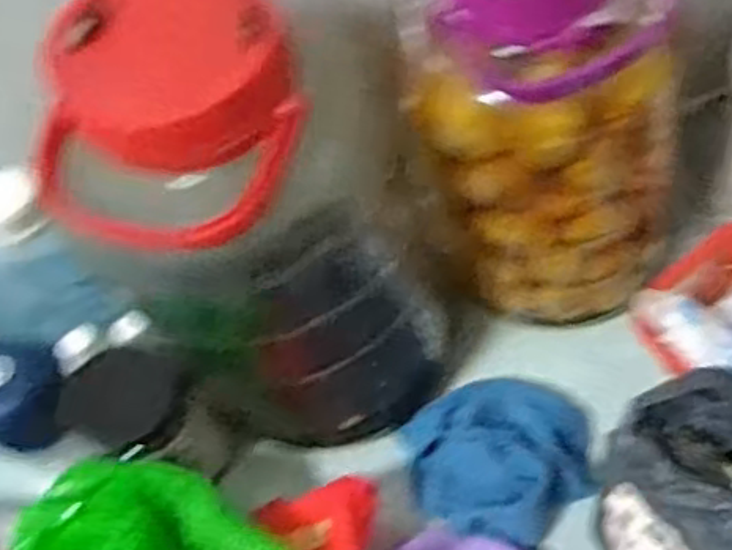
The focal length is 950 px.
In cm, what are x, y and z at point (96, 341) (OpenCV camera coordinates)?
(-19.6, 5.3, 77.3)

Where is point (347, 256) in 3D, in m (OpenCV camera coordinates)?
(-0.009, -0.011, 0.633)

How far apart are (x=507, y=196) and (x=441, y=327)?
12.3 cm

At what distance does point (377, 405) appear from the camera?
753 millimetres

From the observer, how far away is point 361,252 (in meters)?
0.64

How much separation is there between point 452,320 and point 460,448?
0.332 feet

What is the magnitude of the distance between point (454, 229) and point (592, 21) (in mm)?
178

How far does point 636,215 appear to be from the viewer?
0.72 metres

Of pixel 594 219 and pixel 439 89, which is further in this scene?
pixel 594 219

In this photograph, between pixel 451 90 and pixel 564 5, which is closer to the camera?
pixel 564 5

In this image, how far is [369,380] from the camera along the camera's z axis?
72.3 centimetres

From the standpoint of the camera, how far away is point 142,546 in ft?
2.26

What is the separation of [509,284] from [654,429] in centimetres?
19.0

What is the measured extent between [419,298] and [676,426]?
20.5 centimetres

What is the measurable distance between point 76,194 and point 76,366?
0.18m

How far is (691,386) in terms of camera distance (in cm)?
60.2

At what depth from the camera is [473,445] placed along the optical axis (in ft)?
2.39

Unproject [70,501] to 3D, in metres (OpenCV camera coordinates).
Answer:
(-0.205, 0.164, 0.723)

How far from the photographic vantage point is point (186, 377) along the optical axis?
740mm

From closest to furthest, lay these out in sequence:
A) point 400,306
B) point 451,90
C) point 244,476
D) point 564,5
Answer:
1. point 564,5
2. point 451,90
3. point 400,306
4. point 244,476

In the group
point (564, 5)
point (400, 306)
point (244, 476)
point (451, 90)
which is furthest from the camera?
point (244, 476)

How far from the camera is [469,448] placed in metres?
0.73

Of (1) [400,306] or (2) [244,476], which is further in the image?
(2) [244,476]
